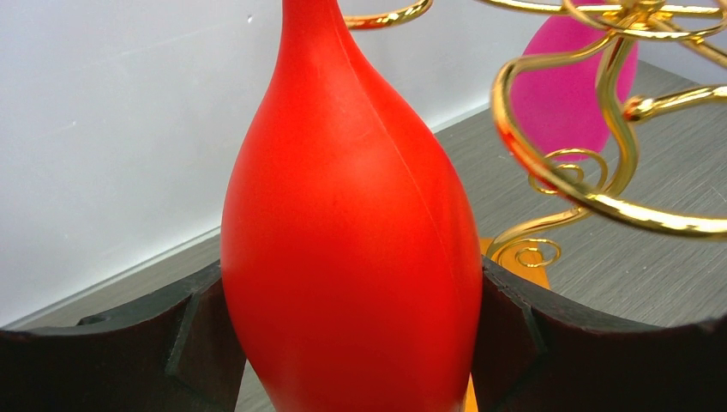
The surface at (99, 126) lies at roughly 359 mm from the camera.
In the real scene, the surface at (93, 116) and the surface at (99, 126) are separated by 12 mm, point to point.
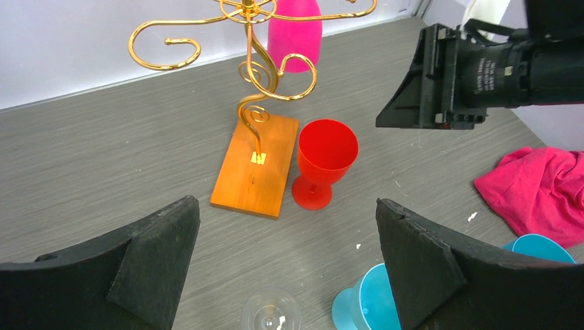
The surface at (255, 268) lies at roughly 478 mm from the camera.
In the real scene, the surface at (511, 30) and the surface at (255, 268) are separated by 440 mm, point to point.
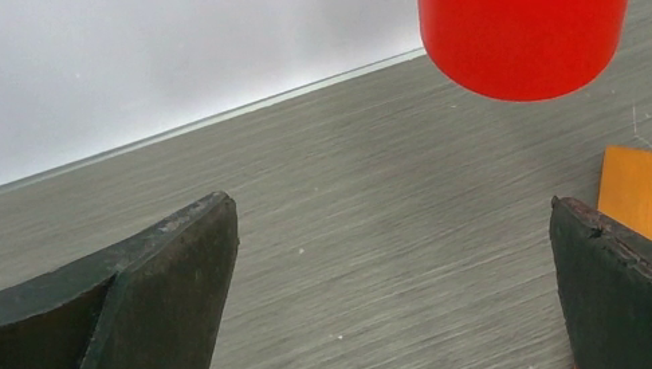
The surface at (513, 59) lies at roughly 186 mm from the camera.
In the real scene, the surface at (513, 59) and the surface at (117, 130) are separated by 428 mm, point to point.
